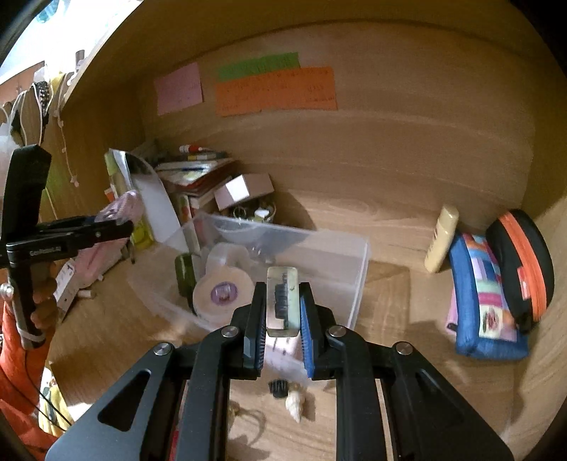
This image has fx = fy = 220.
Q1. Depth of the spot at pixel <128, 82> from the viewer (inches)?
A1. about 13.2 inches

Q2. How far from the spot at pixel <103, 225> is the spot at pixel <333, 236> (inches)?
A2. about 9.6 inches

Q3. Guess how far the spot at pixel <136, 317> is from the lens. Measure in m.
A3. about 0.260 metres

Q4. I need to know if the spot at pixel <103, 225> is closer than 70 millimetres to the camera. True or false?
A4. false

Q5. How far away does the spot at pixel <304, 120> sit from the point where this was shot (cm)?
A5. about 29.2 centimetres

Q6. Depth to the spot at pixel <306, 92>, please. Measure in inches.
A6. about 10.5 inches

